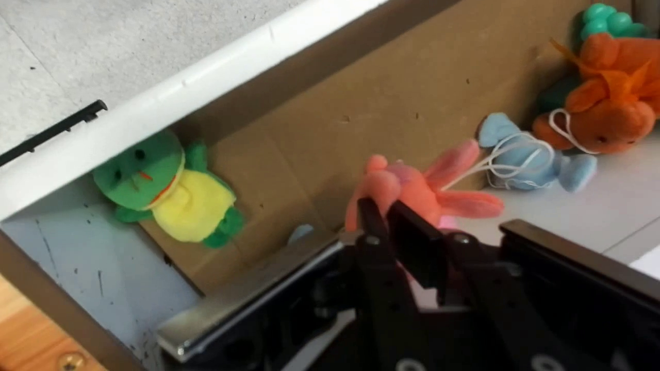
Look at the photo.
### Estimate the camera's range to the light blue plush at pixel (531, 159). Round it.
22 centimetres

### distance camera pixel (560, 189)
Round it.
22 centimetres

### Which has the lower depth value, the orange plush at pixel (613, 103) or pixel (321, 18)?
pixel (321, 18)

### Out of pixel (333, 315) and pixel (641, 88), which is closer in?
pixel (333, 315)

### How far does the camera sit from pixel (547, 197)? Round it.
22 centimetres

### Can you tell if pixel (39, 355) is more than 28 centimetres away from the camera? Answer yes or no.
no

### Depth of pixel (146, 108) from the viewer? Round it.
12 centimetres

